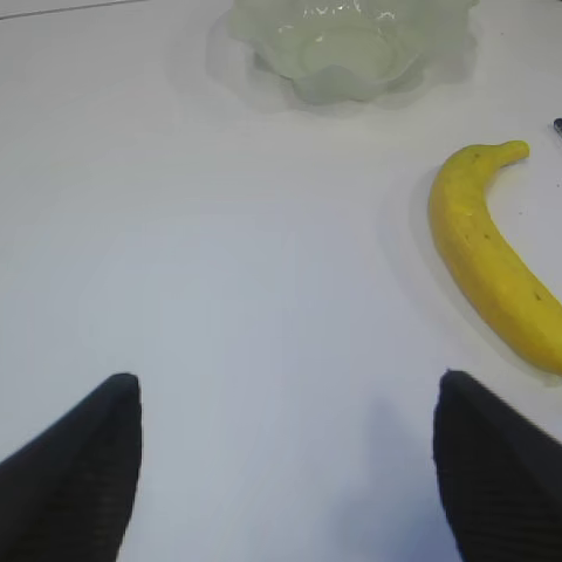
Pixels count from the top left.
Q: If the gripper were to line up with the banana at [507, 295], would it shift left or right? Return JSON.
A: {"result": "right"}
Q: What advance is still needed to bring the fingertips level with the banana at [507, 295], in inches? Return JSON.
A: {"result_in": 8.7}
